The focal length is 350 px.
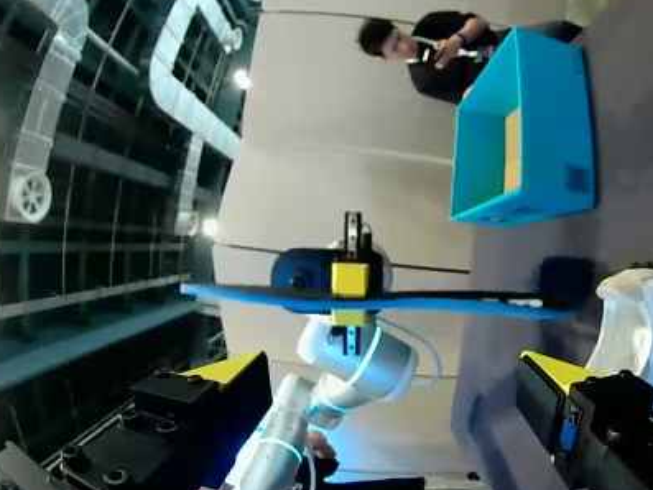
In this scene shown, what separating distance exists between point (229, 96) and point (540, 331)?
6.343 meters

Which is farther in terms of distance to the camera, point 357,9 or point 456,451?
point 456,451

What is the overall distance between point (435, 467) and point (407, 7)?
295.9 cm

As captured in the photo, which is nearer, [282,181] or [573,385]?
[573,385]

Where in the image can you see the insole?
[372, 301]

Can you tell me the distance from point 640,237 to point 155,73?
531.5cm

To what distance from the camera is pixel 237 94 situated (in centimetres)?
574.0

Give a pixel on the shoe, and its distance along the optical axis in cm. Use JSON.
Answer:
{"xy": [652, 323], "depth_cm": 20.3}

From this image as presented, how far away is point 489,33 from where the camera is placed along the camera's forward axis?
1285 millimetres

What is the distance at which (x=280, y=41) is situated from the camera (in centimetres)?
179.3

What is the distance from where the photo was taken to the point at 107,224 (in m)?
4.408

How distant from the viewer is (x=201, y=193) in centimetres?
625.9

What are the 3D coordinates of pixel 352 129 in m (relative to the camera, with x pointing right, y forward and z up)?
(0.137, 1.912, 0.664)

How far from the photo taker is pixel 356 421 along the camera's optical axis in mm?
2057

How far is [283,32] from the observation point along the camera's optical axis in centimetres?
176.9

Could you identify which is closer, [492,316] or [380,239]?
[492,316]

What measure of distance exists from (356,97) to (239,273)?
1184mm

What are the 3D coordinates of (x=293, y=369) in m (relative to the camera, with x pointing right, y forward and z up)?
(-0.232, 2.122, -0.789)

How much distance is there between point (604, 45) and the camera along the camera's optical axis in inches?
13.81
